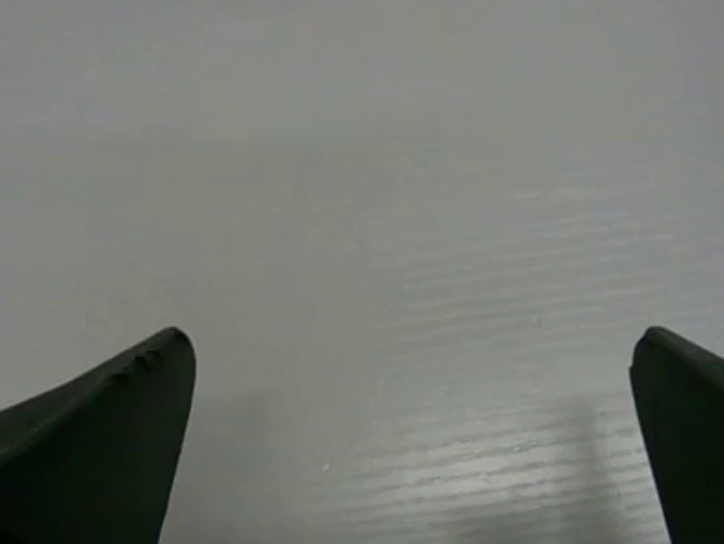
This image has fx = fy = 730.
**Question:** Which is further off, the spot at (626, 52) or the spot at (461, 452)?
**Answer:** the spot at (626, 52)

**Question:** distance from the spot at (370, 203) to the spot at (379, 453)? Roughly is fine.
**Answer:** about 0.07 metres

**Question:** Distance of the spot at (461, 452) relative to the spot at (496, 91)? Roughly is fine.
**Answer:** about 0.11 metres

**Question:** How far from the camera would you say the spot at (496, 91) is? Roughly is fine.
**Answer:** about 0.22 metres

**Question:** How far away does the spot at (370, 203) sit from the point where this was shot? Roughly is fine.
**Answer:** about 0.21 metres

